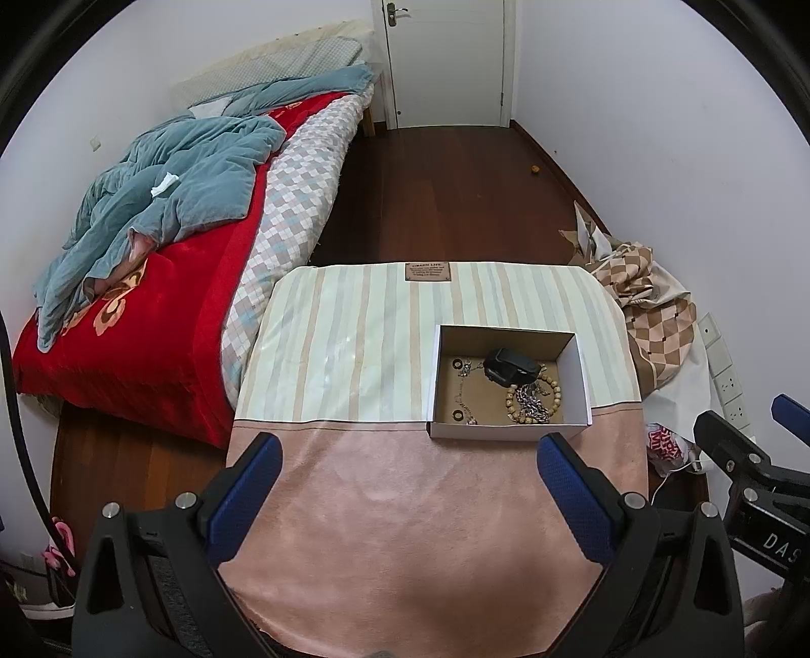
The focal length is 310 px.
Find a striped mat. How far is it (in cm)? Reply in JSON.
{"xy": [355, 324], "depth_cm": 46.3}
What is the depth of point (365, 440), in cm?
37.2
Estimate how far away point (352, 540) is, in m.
0.308
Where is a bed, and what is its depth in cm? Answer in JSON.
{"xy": [152, 243], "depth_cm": 55.5}
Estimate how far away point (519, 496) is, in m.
0.322
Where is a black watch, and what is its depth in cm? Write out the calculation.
Position in the image: (509, 365)
Opposite edges: (485, 356), (534, 381)
Span in pixels = √((534 - 485)² + (381 - 356)²) = 55 px
Real span ≈ 6.9 cm
Distance from the camera = focal length × real span / span in pixels = 310 × 6.9 / 55 = 38.9 cm
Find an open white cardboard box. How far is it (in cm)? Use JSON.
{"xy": [578, 376], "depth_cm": 33.0}
